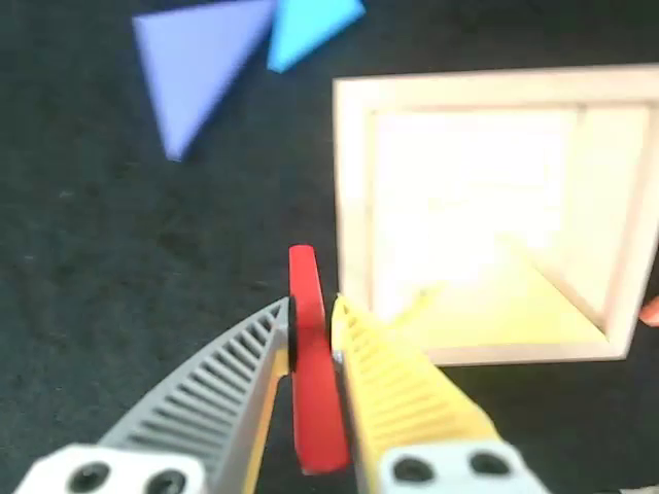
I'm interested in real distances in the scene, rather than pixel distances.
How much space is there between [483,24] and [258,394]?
0.458 ft

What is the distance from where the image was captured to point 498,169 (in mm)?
177

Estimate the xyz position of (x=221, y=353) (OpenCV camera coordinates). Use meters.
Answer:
(-0.021, 0.024, 0.102)

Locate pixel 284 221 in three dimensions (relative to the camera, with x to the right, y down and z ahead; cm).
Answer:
(-1.3, -0.8, 18.6)

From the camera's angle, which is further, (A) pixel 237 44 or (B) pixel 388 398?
(A) pixel 237 44

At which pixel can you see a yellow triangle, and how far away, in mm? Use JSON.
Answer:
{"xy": [493, 309], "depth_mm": 199}

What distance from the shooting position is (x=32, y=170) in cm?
17.8

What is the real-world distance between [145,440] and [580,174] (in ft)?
0.564

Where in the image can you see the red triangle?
(309, 361)

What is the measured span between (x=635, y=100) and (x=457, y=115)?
6.3 cm

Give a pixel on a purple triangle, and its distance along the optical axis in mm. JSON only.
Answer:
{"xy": [196, 66], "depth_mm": 159}

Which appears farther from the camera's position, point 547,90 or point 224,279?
point 224,279

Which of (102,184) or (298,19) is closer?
(298,19)

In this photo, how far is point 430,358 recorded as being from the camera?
8.16 inches

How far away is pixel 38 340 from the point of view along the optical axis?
8.19 inches

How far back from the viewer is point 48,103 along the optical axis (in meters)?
0.169

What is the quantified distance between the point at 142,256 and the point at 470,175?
0.134 metres

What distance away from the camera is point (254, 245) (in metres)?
0.190

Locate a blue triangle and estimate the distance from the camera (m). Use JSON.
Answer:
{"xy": [309, 27], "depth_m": 0.154}

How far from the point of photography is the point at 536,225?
0.186 m

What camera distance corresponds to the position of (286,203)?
0.183 meters

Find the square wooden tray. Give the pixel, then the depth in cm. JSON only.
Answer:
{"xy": [351, 184], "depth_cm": 17.5}
